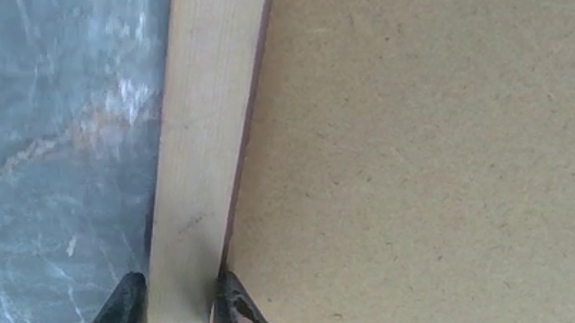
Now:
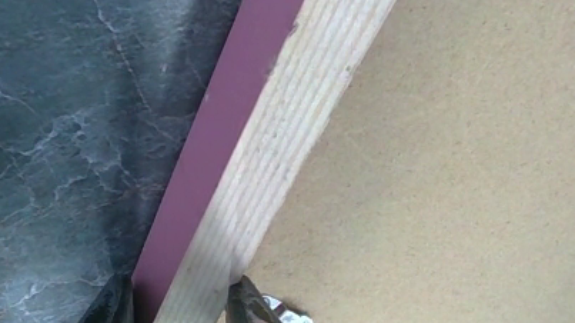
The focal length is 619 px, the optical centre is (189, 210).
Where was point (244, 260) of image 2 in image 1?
moved
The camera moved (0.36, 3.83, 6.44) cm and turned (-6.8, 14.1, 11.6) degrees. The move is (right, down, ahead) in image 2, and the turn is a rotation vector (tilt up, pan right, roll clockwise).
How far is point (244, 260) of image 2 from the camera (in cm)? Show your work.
Match in image 1: it moved, so can't triangulate
Depth by eye: about 13.1 cm
